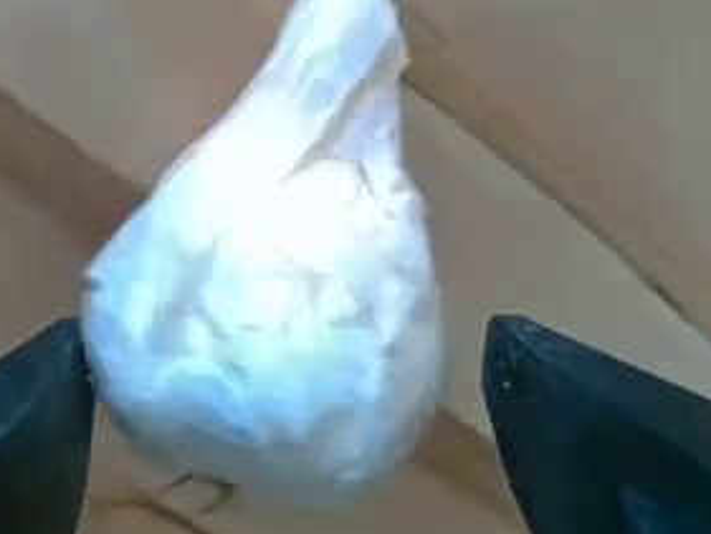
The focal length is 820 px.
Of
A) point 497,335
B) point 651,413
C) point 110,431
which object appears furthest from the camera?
point 110,431

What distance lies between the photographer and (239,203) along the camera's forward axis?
93mm

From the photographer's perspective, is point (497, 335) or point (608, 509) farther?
point (497, 335)

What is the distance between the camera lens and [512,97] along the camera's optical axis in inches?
4.57

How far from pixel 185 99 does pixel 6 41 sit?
0.084 ft

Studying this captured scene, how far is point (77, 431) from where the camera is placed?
0.089m

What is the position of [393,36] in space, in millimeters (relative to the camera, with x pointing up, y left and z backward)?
(28, -4, -101)

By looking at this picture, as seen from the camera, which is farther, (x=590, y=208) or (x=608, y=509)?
(x=590, y=208)

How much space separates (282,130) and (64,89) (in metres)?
0.035

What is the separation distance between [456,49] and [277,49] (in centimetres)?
2.6

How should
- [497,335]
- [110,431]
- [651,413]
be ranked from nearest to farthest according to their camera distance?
[651,413] < [497,335] < [110,431]

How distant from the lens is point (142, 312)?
0.091 meters

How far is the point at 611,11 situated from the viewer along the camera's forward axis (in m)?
0.113

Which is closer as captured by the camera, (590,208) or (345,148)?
(345,148)

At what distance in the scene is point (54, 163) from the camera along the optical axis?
0.112m

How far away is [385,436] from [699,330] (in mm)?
64

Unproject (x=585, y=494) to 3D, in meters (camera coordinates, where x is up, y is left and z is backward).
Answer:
(-0.022, -0.022, -0.087)

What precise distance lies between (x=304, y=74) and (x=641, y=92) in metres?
0.050

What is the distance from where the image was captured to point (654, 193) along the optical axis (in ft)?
0.410

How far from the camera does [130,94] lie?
0.358ft

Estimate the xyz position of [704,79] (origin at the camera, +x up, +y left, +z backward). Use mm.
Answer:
(26, -47, -118)

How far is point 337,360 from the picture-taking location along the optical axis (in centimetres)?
9.1

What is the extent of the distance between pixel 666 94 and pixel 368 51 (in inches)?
1.79
